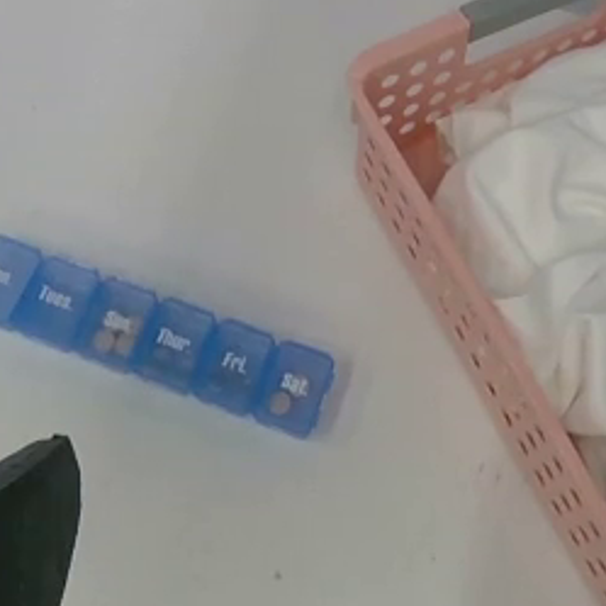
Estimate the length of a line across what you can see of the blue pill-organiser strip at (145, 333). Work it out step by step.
Physical size ≈ 3.5 cm
Edge pixels: (132, 371), (159, 297)
Size in pixels = √((159 − 132)² + (371 − 297)²) = 79 px
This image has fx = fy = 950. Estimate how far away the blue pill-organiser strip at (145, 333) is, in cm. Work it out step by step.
Depth = focal length × physical size ÷ size in pixels = 950 × 3.5 ÷ 79 = 42.1 cm
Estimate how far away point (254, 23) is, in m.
0.503
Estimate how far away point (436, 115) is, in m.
0.462
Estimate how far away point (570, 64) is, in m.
0.450
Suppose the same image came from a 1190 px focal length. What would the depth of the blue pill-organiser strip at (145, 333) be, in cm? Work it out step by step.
Depth = focal length × physical size ÷ size in pixels = 1190 × 3.5 ÷ 79 = 52.7 cm
